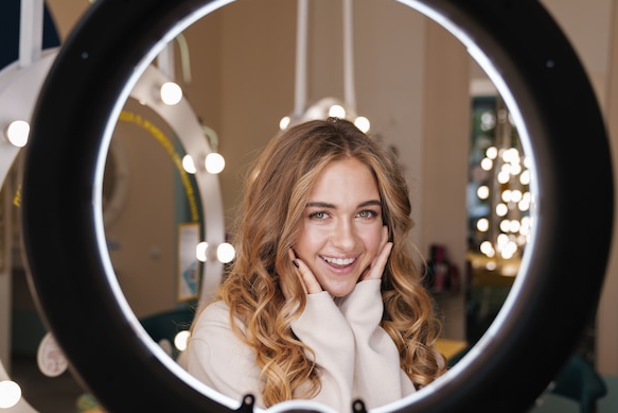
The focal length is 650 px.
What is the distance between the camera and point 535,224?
333 mm

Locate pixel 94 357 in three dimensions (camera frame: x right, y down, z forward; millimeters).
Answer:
(-112, 78, 338)

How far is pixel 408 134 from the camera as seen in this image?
2757 mm

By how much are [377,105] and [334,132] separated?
6.52 ft

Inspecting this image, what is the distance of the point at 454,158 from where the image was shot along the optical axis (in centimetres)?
269

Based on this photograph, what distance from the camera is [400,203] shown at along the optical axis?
2.77ft

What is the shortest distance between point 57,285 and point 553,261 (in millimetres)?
252

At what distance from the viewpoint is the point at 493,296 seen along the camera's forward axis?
255 centimetres

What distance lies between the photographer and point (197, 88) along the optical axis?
251cm

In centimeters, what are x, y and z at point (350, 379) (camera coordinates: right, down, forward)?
(4, 19, 70)

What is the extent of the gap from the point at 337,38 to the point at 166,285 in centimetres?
140

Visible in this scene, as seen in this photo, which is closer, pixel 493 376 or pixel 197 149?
pixel 493 376

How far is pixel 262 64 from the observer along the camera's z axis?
8.92 feet

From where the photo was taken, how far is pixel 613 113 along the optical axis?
2.43 meters

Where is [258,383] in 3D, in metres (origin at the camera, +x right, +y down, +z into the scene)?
(-0.06, 0.20, 0.72)

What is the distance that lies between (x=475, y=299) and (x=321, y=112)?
1.25 metres

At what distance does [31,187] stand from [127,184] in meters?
1.80

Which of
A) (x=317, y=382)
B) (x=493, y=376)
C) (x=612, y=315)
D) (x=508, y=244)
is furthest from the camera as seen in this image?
(x=612, y=315)

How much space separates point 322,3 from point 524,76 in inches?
106

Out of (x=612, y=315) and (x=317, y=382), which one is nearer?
(x=317, y=382)

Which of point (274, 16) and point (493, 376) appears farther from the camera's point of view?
point (274, 16)

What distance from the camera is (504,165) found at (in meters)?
2.44

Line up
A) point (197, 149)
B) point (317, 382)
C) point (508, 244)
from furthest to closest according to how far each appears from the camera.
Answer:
point (508, 244) > point (197, 149) > point (317, 382)
